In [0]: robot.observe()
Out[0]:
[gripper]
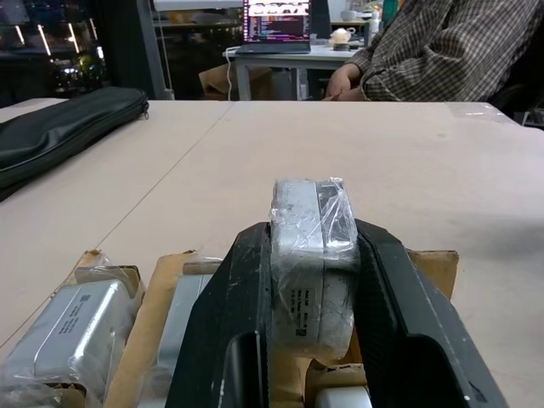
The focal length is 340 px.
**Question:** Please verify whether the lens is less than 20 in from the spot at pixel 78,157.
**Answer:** Yes.

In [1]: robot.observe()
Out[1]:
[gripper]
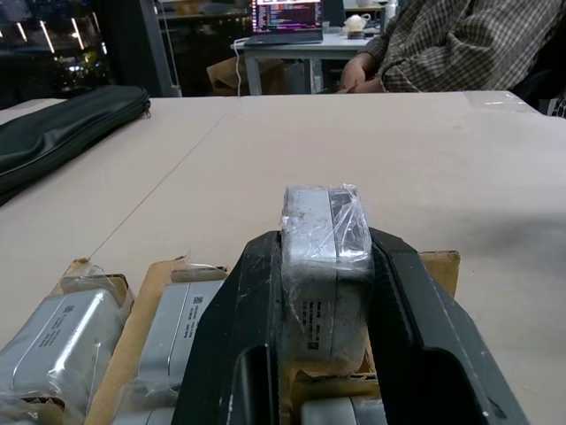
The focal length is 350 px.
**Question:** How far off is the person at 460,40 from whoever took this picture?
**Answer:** Approximately 25.6 in.

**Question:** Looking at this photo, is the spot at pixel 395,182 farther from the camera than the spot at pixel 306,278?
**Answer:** Yes.

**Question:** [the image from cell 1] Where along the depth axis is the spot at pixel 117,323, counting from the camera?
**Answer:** About 5.4 in.

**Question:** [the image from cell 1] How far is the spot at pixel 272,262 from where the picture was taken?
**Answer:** I'd say 3.0 in.

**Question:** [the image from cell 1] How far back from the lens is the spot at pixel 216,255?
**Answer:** Roughly 8.5 in.

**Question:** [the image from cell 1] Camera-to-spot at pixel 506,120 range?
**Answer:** About 15.5 in.

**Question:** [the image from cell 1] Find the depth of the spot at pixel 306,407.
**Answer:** Looks like 3.6 in.

